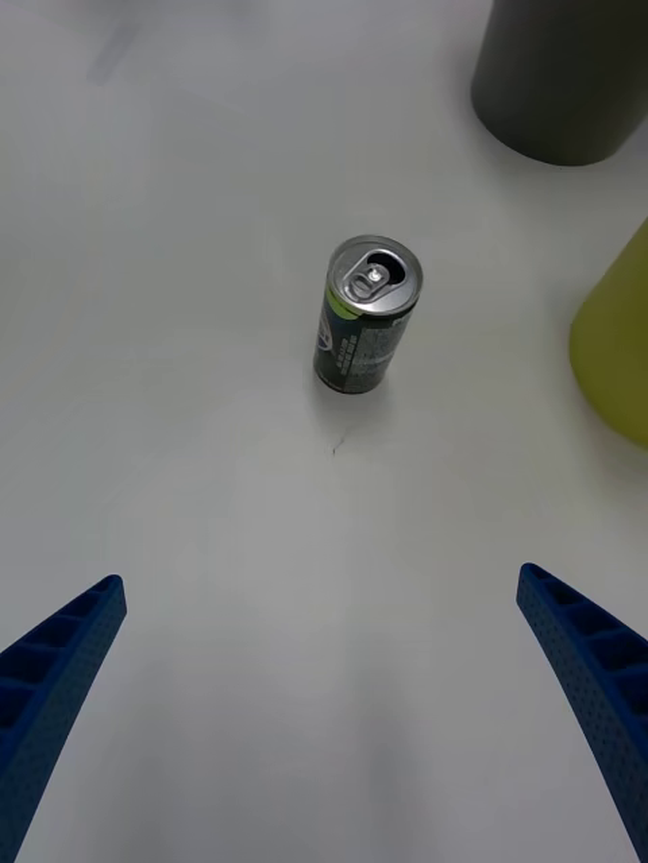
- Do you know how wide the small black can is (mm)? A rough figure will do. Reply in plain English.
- For the small black can, the width is 47 mm.
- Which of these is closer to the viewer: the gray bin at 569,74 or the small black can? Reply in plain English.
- Of the gray bin at 569,74 and the small black can, the lower depth value goes to the small black can.
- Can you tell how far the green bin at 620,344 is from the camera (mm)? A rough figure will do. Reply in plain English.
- The camera is separated from the green bin at 620,344 by 339 mm.
